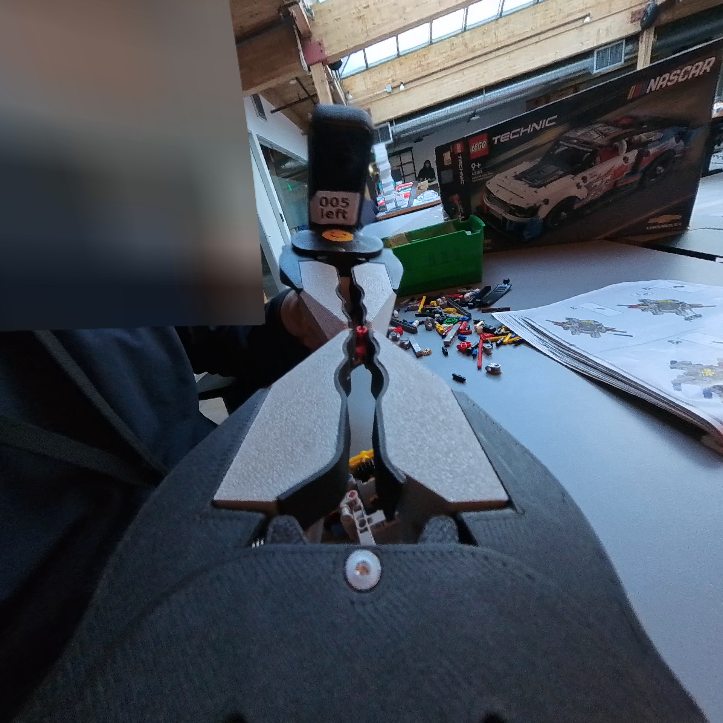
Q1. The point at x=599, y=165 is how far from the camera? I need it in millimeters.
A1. 575 mm.

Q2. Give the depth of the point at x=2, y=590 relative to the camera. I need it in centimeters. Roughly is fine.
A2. 17 cm.

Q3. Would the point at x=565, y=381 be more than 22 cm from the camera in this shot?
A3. Yes.

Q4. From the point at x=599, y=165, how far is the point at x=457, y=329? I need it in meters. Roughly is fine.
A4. 0.48 m.

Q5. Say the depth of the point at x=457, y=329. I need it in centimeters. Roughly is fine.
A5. 42 cm.

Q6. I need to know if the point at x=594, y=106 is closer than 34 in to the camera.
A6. Yes.

